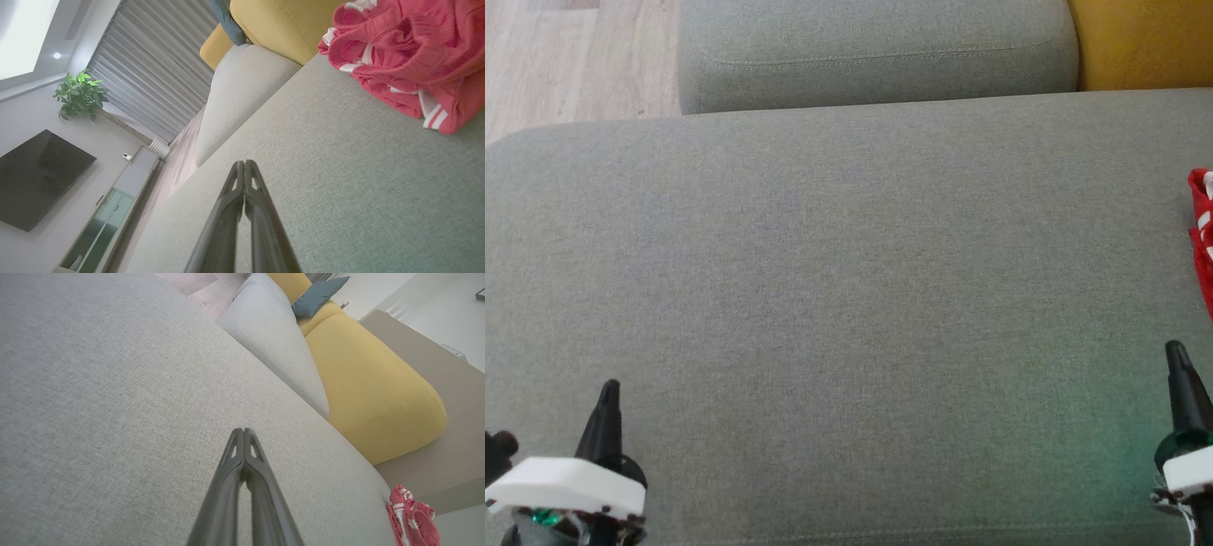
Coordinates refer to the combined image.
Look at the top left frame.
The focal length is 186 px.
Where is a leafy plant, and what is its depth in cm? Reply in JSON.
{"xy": [78, 95], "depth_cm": 280.0}
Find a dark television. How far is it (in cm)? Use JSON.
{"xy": [38, 178], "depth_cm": 199.9}
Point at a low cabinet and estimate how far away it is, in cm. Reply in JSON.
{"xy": [109, 212], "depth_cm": 210.8}
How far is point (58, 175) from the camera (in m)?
2.173
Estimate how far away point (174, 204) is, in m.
0.513
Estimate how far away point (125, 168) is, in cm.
261.8
